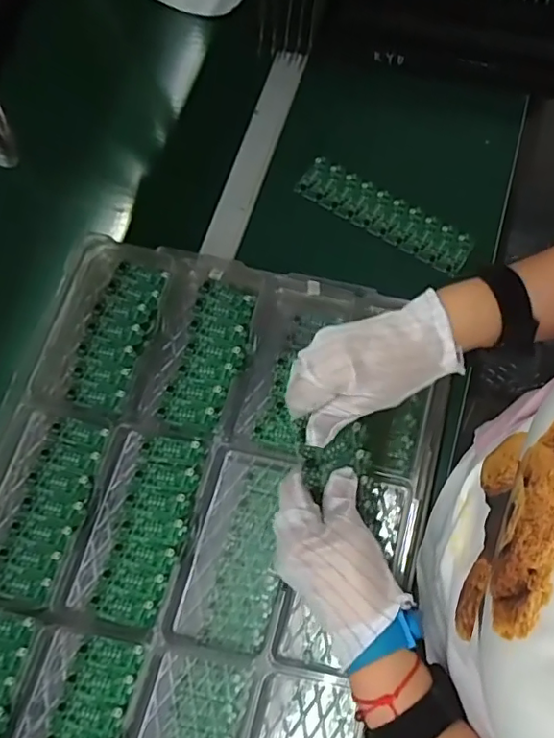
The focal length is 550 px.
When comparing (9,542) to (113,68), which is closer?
(9,542)

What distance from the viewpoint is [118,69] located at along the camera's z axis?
1.105m

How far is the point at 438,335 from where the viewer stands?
33.6 centimetres

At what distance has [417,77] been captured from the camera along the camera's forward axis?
0.722 metres

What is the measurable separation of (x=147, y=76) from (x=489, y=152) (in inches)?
27.28

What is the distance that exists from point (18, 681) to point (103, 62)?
38.56 inches

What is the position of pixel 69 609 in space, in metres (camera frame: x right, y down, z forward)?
(-0.165, 0.214, 0.519)

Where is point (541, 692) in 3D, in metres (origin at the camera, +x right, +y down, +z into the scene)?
(0.096, 0.118, 0.172)

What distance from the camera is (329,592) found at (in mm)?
331

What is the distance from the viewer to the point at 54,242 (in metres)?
0.878

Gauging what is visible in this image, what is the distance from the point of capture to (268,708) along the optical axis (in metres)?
0.456

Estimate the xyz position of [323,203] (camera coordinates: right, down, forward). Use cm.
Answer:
(7.2, -19.7, 69.6)

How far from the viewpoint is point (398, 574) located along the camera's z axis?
0.477m

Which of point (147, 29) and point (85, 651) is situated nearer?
point (85, 651)

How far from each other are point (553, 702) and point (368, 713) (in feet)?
0.547

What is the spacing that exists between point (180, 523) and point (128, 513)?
4.9cm

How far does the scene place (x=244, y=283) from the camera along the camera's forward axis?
61.3 cm

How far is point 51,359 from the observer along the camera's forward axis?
0.617m

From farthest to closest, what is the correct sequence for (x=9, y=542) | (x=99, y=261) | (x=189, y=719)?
(x=99, y=261)
(x=9, y=542)
(x=189, y=719)

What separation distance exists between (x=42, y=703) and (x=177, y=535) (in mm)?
171

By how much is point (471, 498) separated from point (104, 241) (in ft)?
1.599

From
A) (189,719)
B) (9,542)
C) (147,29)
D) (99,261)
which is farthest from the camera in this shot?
(147,29)

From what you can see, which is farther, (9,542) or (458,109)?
(458,109)
